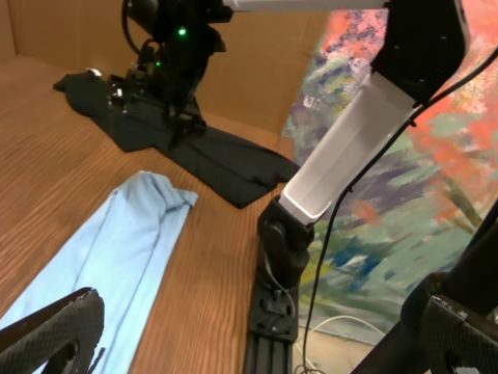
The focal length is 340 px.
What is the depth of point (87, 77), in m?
0.884
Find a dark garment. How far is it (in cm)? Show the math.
Position in the image: (241, 169)
Edge pixels: (66, 96), (274, 187)
Size in pixels = √((274 - 66)² + (187 - 96)²) = 227 px
Physical size ≈ 54.1 cm
Distance = focal length × physical size / size in pixels = 340 × 54.1 / 227 = 81.0 cm
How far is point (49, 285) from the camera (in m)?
0.430
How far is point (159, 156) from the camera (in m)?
0.731
